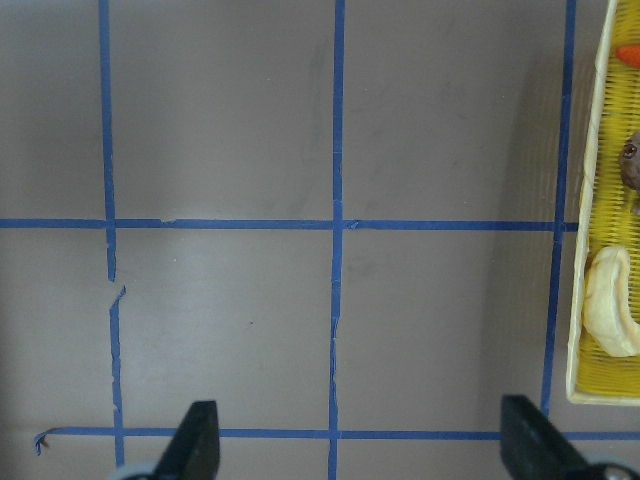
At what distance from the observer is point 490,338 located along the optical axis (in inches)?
20.12

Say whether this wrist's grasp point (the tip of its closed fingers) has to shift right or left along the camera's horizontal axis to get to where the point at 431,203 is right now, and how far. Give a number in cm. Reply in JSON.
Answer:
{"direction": "right", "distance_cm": 10.5}

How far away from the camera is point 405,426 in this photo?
52.2cm

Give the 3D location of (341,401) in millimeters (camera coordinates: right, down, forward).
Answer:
(23, 179, 520)

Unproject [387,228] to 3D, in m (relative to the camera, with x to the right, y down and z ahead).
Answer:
(0.071, -0.014, 0.499)

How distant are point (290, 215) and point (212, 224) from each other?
8.5cm

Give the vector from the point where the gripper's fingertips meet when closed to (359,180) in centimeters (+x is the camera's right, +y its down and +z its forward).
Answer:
(2.9, -12.3, 33.3)

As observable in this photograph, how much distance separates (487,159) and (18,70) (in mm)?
503

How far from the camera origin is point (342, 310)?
1.669ft

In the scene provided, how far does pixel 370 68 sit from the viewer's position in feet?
1.58

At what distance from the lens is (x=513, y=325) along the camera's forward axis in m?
0.51

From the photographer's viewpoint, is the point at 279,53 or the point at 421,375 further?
the point at 421,375

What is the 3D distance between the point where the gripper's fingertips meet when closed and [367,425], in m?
0.39

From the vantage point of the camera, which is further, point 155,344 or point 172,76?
point 155,344

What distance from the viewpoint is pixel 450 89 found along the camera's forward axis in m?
0.48

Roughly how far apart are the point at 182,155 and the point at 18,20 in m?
0.22

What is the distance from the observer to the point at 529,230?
49.8 centimetres

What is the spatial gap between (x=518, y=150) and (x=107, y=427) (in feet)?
1.79

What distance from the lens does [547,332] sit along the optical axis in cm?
51.0

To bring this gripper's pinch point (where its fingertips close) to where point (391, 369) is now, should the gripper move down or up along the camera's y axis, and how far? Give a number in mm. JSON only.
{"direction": "down", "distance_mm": 84}

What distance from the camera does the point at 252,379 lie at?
0.52 metres

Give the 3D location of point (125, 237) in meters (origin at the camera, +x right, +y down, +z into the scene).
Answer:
(-0.212, -0.004, 0.503)

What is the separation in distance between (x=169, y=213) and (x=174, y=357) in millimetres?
160

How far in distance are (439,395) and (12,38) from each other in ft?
1.96
